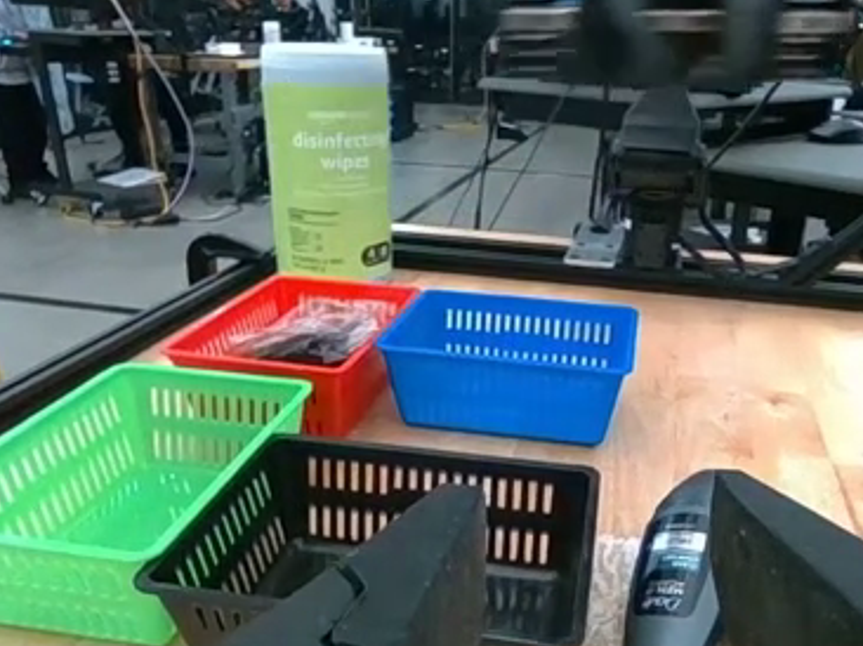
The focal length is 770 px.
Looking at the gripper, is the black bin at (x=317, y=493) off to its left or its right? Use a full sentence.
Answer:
Relative to the gripper, the black bin at (x=317, y=493) is on the left.
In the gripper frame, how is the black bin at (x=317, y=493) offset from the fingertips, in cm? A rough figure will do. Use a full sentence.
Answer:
In the end effector's own frame, reaching the black bin at (x=317, y=493) takes a move of 11 centimetres left, 13 centimetres down and 23 centimetres forward.
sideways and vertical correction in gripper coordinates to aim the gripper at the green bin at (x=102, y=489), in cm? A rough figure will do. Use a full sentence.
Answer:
To center the green bin at (x=102, y=489) on the tool axis, the gripper moves 23 centimetres left and 14 centimetres down.
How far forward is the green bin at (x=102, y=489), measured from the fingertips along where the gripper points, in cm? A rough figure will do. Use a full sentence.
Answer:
Ignoring sideways offset, the green bin at (x=102, y=489) is ahead of the fingertips along the tool axis by 25 centimetres.
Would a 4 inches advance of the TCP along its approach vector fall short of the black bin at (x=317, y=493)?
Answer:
Yes
